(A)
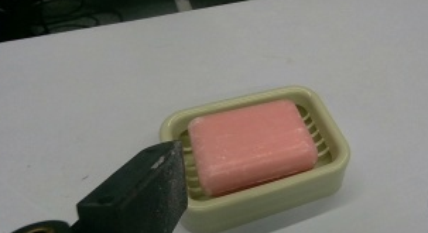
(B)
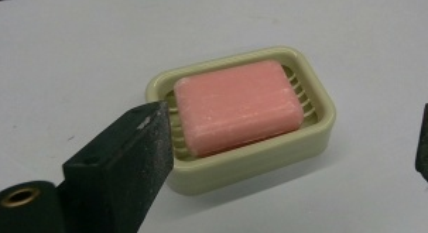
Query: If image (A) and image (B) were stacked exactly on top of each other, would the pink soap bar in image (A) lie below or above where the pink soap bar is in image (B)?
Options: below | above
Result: below
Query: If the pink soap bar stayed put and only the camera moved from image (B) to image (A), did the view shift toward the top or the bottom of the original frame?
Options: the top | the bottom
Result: the top
